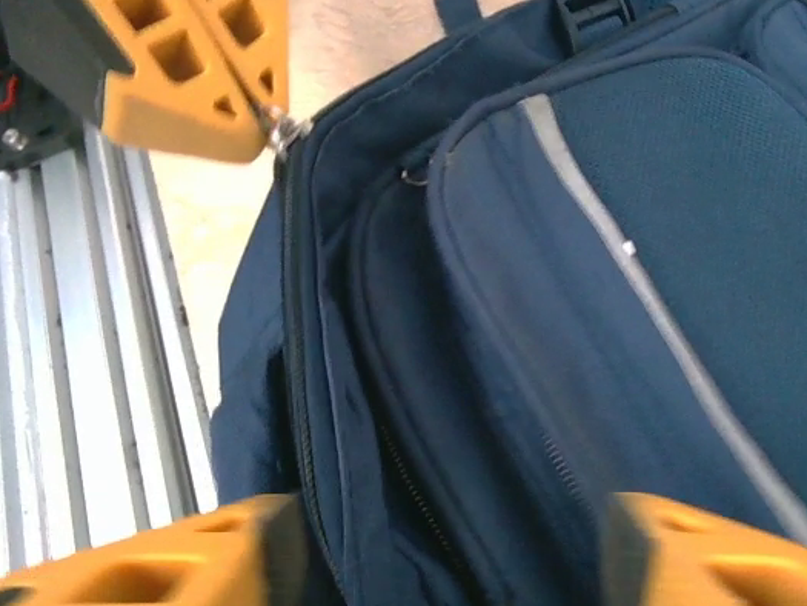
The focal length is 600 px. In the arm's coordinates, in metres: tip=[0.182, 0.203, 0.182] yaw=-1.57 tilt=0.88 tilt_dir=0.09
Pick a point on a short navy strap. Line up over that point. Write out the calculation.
Short navy strap: at (457, 6)
Going straight down, the gripper lands at: (507, 558)
Error right in the image ≈ -0.016 m
Error up in the image ≈ 0.306 m
Image right, in the arm's axes = (cos(yaw), sin(yaw)) = (cos(-1.57), sin(-1.57)) = (0.001, -1.000)
Image up, in the arm's axes = (-sin(yaw), cos(yaw)) = (1.000, 0.001)
Move = error right × image right + error up × image up = -0.016 × (0.001, -1.000) + 0.306 × (1.000, 0.001) = (0.306, 0.016) m
Goal = tip + move = (0.182, 0.203) + (0.306, 0.016) = (0.488, 0.219) m
Length of the move = √(0.306² + 0.016²) = 0.306 m
Already lined up (within 0.02 m)? 0.306 ≥ 0.02, so no
